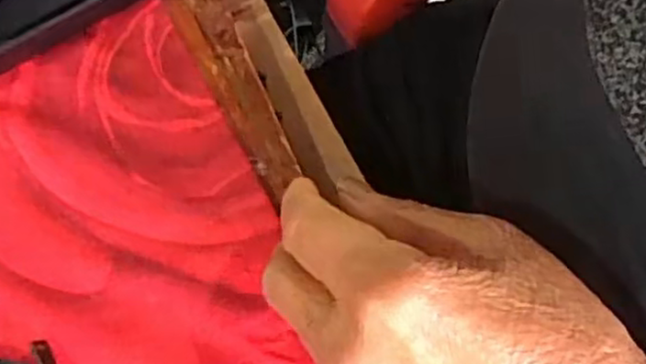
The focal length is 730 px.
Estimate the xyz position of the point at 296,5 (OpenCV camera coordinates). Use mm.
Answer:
(-26, -178, 734)

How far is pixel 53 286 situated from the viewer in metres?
0.316

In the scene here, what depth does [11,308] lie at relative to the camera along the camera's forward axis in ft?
1.023

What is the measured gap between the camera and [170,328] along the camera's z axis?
308 mm

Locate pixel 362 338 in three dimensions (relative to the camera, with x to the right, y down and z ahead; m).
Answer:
(0.011, 0.044, 0.205)

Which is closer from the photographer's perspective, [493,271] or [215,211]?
[493,271]

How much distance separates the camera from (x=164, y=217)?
12.93 inches

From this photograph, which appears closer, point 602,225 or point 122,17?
point 602,225

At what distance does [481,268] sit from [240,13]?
227mm

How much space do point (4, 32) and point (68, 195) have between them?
0.295ft

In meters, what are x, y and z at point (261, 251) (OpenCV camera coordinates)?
(-0.027, 0.030, 0.320)

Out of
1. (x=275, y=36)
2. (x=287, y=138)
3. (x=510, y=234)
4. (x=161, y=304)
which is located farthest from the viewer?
(x=275, y=36)

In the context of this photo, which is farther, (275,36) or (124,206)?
(275,36)

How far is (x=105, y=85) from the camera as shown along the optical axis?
0.349 metres

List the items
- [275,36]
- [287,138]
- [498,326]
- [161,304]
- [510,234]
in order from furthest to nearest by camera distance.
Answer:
1. [275,36]
2. [287,138]
3. [161,304]
4. [510,234]
5. [498,326]

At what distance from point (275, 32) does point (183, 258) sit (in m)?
0.134

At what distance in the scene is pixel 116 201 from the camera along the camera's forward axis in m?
0.330

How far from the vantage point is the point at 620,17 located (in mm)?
210

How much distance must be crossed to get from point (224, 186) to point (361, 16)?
142mm

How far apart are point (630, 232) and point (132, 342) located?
0.201 m

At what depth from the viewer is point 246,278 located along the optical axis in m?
0.316

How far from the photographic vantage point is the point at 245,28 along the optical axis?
15.20 inches

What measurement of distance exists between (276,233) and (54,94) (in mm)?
128
